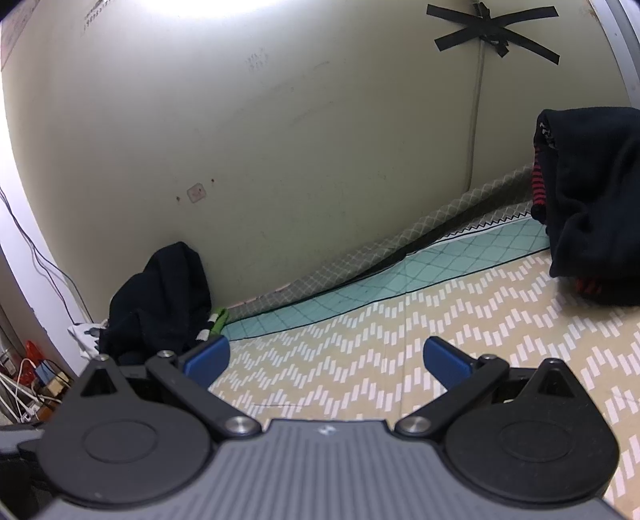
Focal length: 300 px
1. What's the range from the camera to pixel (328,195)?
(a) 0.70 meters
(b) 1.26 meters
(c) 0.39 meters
c
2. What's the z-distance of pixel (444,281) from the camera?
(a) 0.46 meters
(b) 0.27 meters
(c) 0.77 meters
b
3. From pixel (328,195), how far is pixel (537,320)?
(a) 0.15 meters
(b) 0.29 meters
b
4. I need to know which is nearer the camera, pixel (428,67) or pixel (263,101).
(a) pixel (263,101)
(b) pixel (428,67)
b
